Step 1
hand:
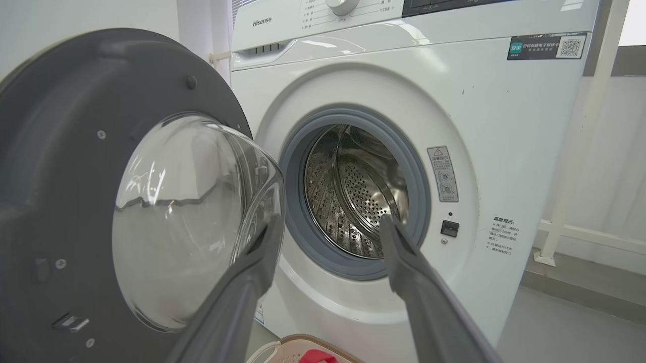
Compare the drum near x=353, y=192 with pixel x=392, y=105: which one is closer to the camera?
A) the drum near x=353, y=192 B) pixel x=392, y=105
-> B
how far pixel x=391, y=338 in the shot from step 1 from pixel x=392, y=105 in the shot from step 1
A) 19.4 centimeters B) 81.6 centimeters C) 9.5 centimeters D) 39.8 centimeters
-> D
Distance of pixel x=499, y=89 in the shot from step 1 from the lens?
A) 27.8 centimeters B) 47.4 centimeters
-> A
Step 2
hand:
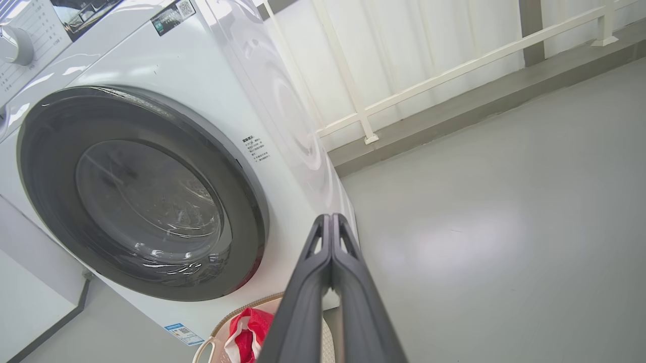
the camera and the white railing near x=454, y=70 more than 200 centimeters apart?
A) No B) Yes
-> A
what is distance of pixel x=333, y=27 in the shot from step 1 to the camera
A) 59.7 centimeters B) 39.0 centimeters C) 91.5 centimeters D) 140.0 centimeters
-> B
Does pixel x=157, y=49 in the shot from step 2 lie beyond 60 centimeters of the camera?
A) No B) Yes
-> A
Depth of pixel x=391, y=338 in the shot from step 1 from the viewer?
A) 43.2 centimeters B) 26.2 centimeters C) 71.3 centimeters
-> A
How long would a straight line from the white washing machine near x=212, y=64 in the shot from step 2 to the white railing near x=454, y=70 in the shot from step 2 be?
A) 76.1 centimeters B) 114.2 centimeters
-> B
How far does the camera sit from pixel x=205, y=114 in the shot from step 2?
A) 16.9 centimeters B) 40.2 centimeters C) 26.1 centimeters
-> B
